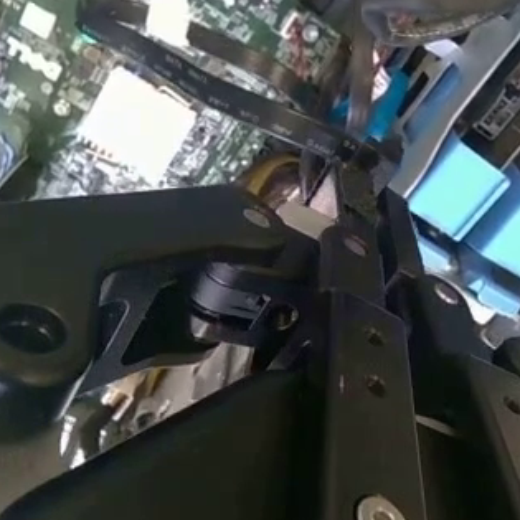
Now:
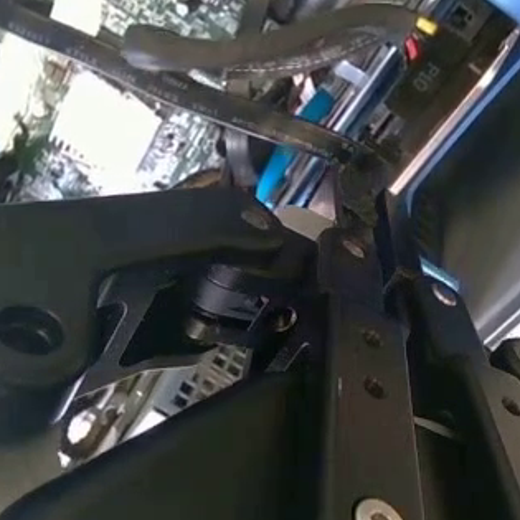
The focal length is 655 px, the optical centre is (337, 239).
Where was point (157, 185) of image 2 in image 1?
[184, 180]
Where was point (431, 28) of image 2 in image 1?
out of view
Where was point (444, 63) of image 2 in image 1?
out of view
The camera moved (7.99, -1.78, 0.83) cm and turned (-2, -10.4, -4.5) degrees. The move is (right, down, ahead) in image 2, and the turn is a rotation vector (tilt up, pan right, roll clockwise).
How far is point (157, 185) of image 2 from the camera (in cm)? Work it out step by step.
Match in image 1: (184, 180)
Lens distortion: small
Without the rotation = (184, 180) rotated by (2, 10.4, 4.5) degrees = (311, 152)
Parallax in x = 311 - 157 = 154 px
Pixels from centre = 311 - 337 = -26 px
Depth = (focal length * move right - pixels from centre * move ahead) / parallax = (655 * 7.99 - (-26) * 0.83) / 154 = (5233.45 - (-21.58)) / 154 = 5255.03 / 154 = 34.1 cm
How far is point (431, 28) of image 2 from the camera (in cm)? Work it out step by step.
Match in image 1: out of view, so can't triangulate
Depth by eye ~ 14.4 cm
